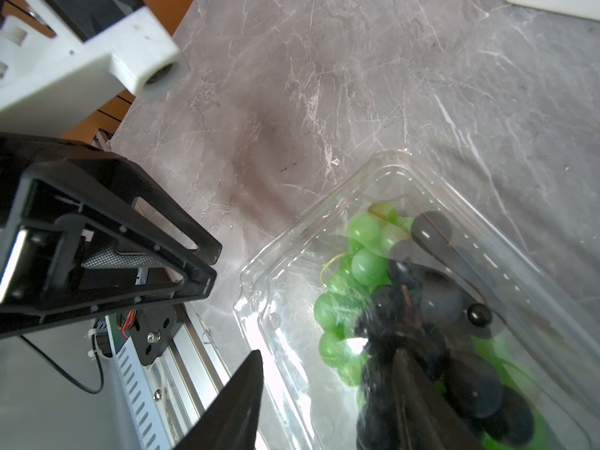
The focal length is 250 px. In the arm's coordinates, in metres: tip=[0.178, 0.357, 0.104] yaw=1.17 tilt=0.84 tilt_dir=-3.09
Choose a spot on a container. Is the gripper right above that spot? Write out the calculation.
Container: pixel (271, 253)
Spot straight below the gripper: (360, 347)
Gap right in the image ≈ -0.106 m
Gap up in the image ≈ 0.057 m
Image right, in the arm's axes = (cos(yaw), sin(yaw)) = (cos(1.17), sin(1.17)) = (0.390, 0.921)
Image up, in the arm's axes = (-sin(yaw), cos(yaw)) = (-0.921, 0.390)
Move = gap right * image right + gap up * image up = -0.106 * (0.390, 0.921) + 0.057 * (-0.921, 0.390) = (-0.094, -0.075) m
Goal = tip + move = (0.178, 0.357) + (-0.094, -0.075) = (0.084, 0.282) m
Distance to move = sqrt((-0.094)^2 + (-0.075)^2) = 0.120 m
Lined up (within 0.02 m)? 0.120 >= 0.02, so no
